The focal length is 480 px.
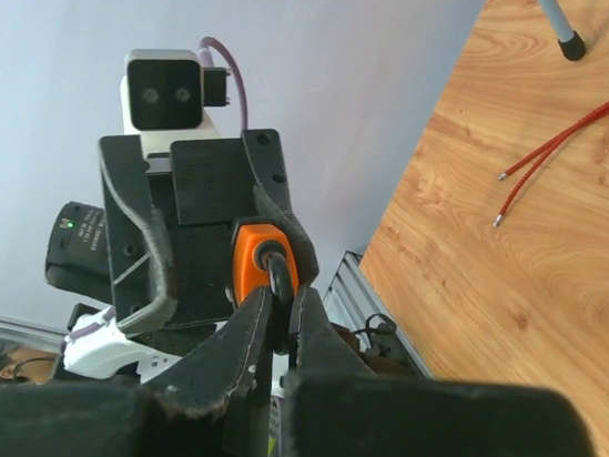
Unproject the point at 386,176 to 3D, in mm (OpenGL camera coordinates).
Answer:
(135, 85, -791)

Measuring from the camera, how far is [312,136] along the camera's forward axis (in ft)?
2.454

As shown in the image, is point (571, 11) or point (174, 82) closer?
point (174, 82)

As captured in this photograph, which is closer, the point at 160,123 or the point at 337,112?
the point at 160,123

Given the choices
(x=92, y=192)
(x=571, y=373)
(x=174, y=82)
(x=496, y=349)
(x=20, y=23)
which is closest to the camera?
(x=174, y=82)

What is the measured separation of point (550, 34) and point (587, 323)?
32.6cm

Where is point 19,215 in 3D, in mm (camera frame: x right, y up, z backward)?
(-429, 19, -706)

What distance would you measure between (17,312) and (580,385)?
31.09 inches

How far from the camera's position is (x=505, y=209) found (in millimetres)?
502

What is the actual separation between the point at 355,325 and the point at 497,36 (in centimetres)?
44.3

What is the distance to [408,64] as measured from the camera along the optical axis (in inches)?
28.76

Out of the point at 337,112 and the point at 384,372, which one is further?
the point at 337,112

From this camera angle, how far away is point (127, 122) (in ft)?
0.907

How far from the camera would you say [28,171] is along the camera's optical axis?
2.249 feet

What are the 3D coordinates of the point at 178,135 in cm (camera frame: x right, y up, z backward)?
(-7.4, 5.4, -27.8)

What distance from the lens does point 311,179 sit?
0.774 meters

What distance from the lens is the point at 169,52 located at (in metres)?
0.270

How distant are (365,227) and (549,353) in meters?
0.445

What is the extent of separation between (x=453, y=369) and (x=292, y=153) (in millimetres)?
406

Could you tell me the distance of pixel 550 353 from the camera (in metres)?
0.401

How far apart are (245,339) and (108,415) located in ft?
0.211

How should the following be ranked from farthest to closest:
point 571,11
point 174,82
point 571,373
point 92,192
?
point 92,192 > point 571,11 > point 571,373 > point 174,82

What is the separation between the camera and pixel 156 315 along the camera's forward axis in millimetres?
182
